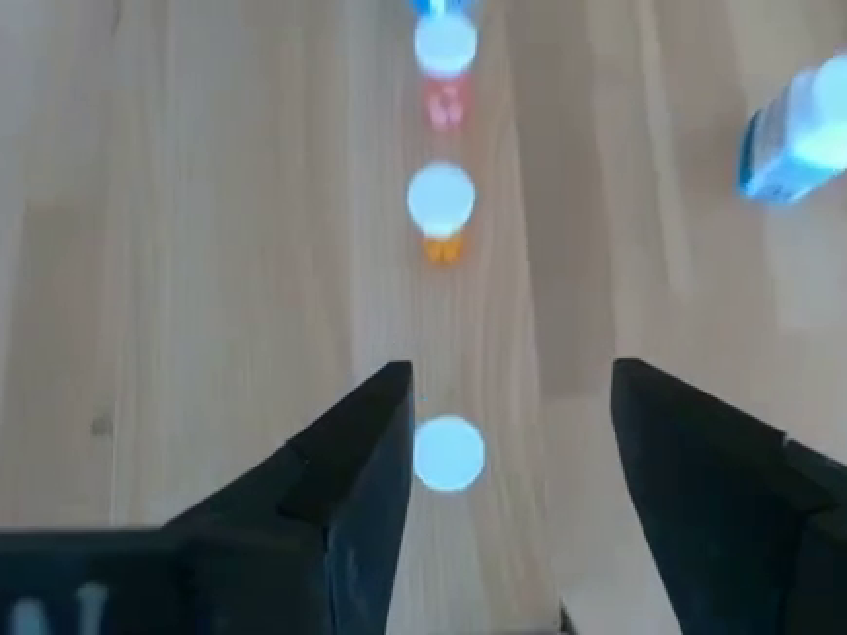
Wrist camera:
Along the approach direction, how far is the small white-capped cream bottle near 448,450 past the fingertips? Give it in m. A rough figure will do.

I'd say 0.10 metres.

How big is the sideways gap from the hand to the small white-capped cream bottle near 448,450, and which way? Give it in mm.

Roughly 13 millimetres to the left.

